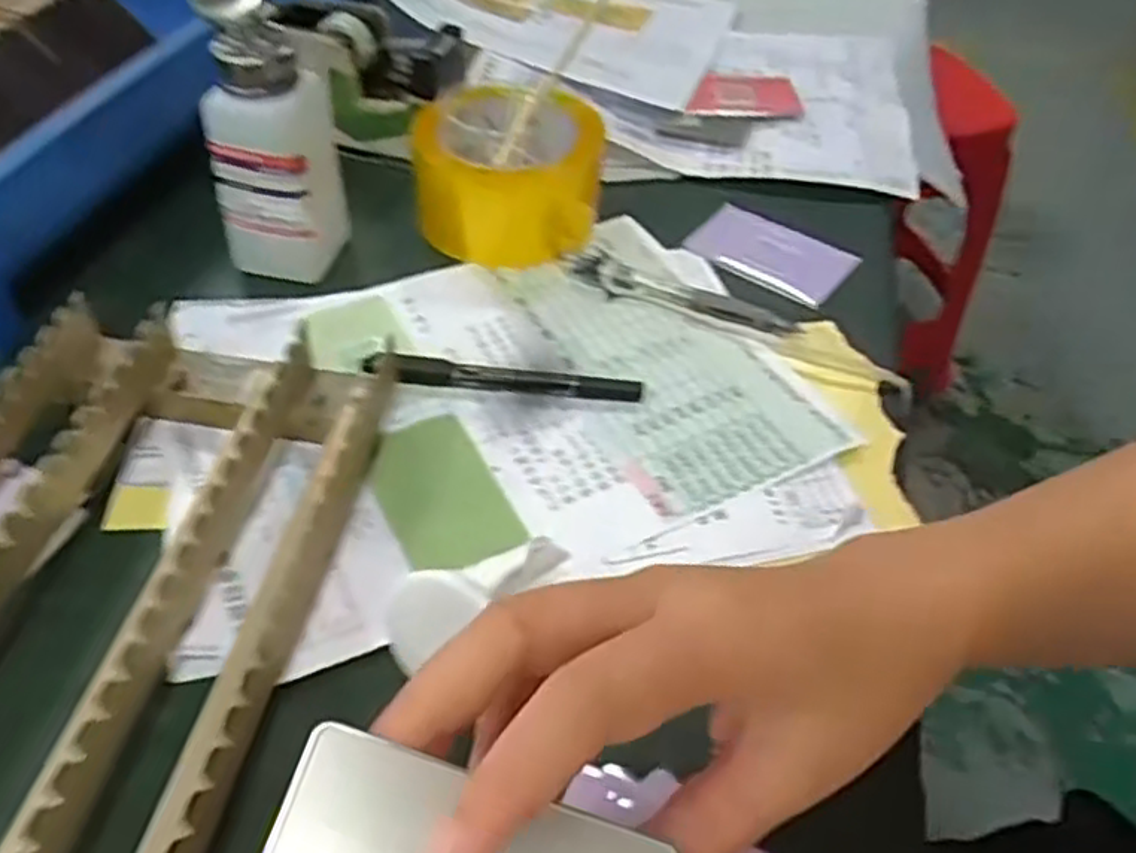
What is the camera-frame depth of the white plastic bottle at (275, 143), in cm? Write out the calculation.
Edge pixels: (261, 42), (298, 282)
Physical span across the line of sight ≈ 12.9 cm
Apparent span = √((298 - 261)² + (282 - 42)²) = 243 px
Focal length ≈ 890 px
Depth = focal length · physical span / apparent span = 890 · 12.9 / 243 = 47.2 cm
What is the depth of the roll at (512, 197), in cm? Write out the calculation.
Edge pixels: (410, 151), (605, 151)
Physical span across the line of sight ≈ 11.5 cm
Apparent span = 605 - 410 = 195 px
Depth = focal length · physical span / apparent span = 890 · 11.5 / 195 = 52.5 cm
